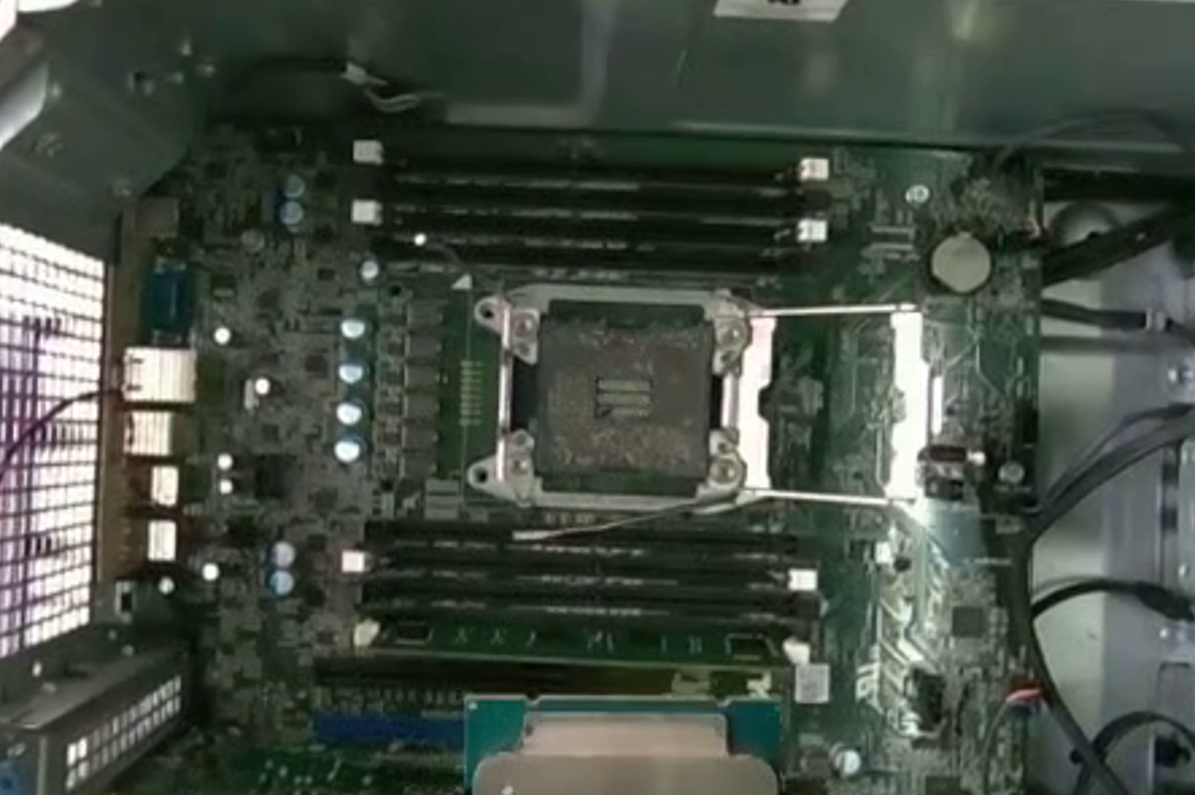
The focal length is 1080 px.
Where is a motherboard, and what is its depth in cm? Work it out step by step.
Position in the image: (505, 413)
Opposite edges: (123, 522), (988, 553)
Size in the image = √((988 − 123)² + (553 − 522)²) = 866 px
True size ≈ 29.0 cm
Distance = focal length × true size / size in the image = 1080 × 29.0 / 866 = 36.2 cm
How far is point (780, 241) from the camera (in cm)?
36.3
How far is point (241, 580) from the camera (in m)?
0.363
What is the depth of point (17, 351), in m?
0.275
